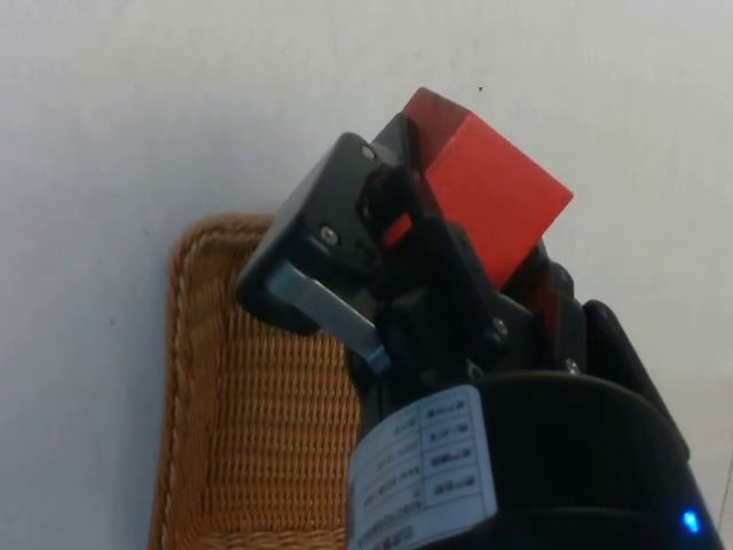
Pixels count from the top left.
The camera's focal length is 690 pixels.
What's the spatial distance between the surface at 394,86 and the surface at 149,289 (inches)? About 8.2 in
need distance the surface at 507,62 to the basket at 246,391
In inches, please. About 11.2 in
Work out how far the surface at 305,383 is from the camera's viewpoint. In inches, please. About 19.7 in
